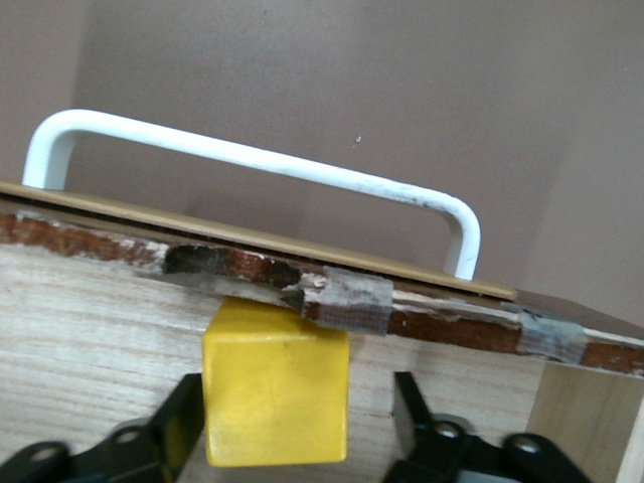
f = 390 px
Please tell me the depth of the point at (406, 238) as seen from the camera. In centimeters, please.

It's roughly 29.8cm from the lens.

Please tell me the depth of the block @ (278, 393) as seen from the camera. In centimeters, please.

It's roughly 12.7cm from the lens.

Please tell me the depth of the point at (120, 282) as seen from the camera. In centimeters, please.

It's roughly 16.8cm from the lens.

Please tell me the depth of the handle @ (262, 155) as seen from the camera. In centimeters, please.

It's roughly 13.6cm from the lens.

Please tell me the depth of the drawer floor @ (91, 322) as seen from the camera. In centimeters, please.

It's roughly 16.9cm from the lens.

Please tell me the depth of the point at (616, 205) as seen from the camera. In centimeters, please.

It's roughly 30.9cm from the lens.

